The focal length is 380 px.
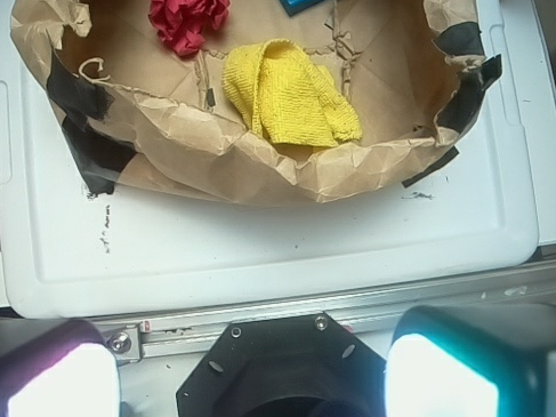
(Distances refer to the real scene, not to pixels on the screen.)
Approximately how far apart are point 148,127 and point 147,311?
0.16 metres

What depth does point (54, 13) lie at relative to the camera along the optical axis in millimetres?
183

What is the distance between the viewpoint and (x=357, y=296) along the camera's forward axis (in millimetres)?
286

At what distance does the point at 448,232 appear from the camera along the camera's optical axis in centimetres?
29.4

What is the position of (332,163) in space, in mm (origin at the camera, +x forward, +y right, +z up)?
(175, 25, 20)

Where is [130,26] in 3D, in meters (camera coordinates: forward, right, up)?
(0.280, -0.114, 0.142)

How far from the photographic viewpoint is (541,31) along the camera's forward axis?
295 mm

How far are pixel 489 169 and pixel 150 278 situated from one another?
0.893 feet

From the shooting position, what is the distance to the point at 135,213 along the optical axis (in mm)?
279

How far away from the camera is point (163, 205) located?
0.28 m

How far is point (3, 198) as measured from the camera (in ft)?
0.89

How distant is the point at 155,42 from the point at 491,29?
0.855 feet

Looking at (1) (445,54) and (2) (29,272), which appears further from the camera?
(2) (29,272)

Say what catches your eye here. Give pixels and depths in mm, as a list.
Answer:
- bunchy red cloth (187, 7): 242 mm
- crinkled brown-paper basin (235, 165): 173 mm
- white plastic desk (270, 237): 284 mm

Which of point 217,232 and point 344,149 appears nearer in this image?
point 344,149

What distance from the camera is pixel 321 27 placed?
29.3 cm

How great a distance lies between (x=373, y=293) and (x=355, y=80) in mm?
161
